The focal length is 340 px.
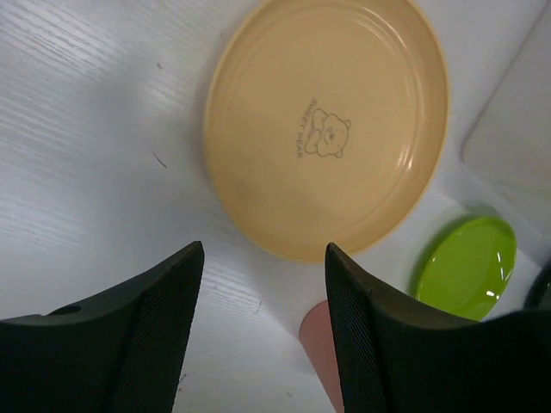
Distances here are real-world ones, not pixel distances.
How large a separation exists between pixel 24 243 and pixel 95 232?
0.128 ft

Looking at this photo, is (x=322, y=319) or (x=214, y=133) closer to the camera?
(x=214, y=133)

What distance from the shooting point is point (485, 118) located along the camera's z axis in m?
0.319

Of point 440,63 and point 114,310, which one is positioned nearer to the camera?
point 114,310

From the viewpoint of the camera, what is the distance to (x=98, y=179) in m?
0.205

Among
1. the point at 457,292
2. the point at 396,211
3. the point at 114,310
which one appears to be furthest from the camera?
the point at 457,292

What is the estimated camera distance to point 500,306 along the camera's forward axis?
45.0 cm

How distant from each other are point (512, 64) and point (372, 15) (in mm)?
168

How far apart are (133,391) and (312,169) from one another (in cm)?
20.7

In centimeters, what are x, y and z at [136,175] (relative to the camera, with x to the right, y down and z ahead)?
(-8.8, -2.1, 21.3)

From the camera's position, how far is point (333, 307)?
0.399 feet

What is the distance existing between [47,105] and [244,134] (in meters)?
0.114

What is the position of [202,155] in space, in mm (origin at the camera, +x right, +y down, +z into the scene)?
(-49, -36, 226)

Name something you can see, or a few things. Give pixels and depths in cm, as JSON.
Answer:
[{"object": "red cup", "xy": [318, 344], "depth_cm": 28.9}]

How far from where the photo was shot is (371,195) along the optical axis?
0.967ft

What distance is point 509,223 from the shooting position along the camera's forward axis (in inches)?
15.40

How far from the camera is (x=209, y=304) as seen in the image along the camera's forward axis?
0.873 feet

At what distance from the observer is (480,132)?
323 millimetres
